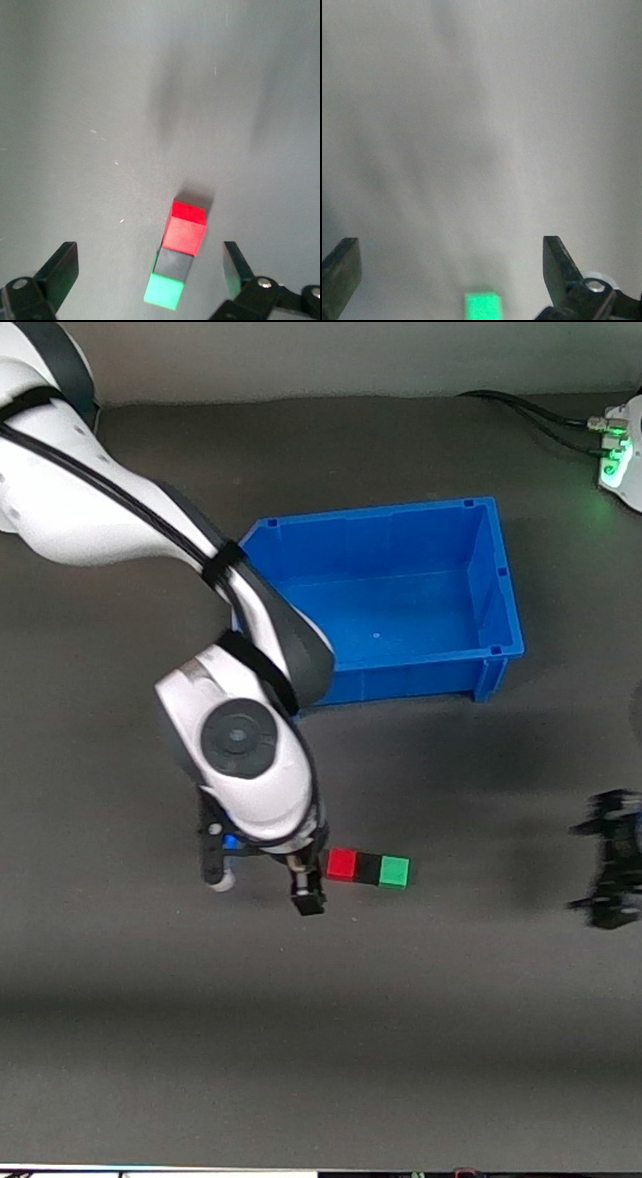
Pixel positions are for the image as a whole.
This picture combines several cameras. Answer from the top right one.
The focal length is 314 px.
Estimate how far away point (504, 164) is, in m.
0.28
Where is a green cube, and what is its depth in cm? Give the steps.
Pixel: (483, 309)
Edge pixels: (464, 310), (502, 310)
Size in the image = 502 - 464 = 38 px
Real size: about 4.2 cm
Depth = focal length * real size / size in the image = 314 * 4.2 / 38 = 34.7 cm
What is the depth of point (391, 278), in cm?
34.1
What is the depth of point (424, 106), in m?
0.26
